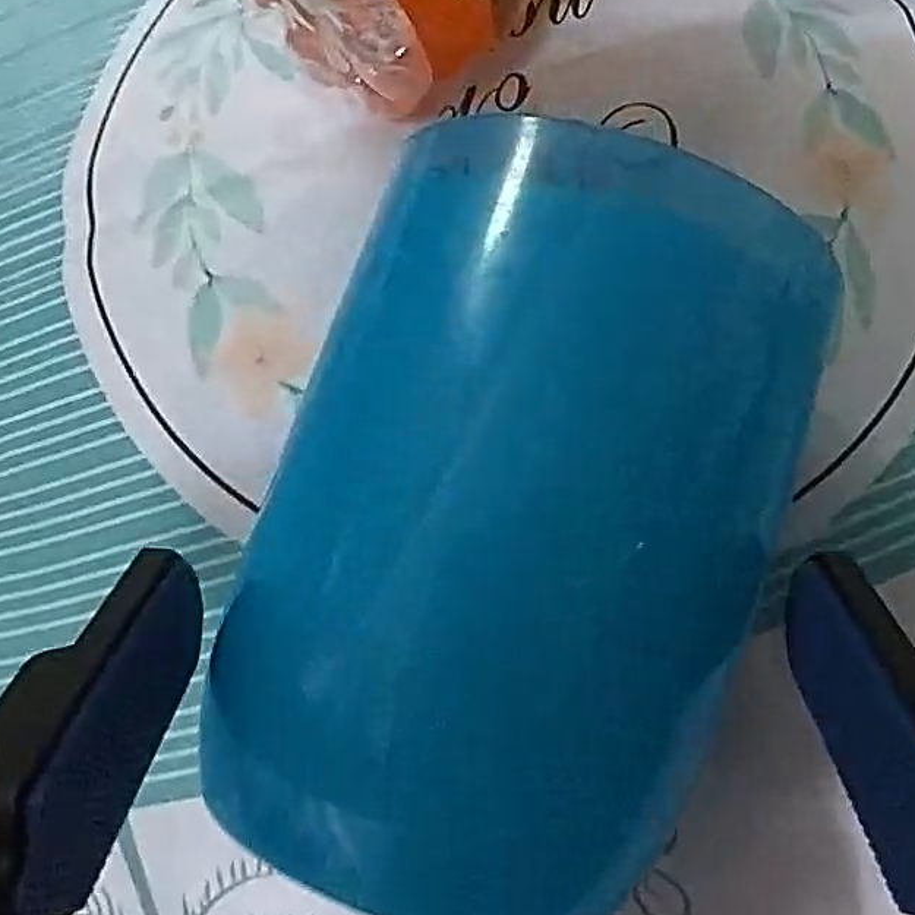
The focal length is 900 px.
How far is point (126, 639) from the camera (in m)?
0.09
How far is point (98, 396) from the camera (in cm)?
17.0
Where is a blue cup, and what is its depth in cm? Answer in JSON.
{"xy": [507, 554], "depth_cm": 9.7}
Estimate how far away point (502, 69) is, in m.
0.19
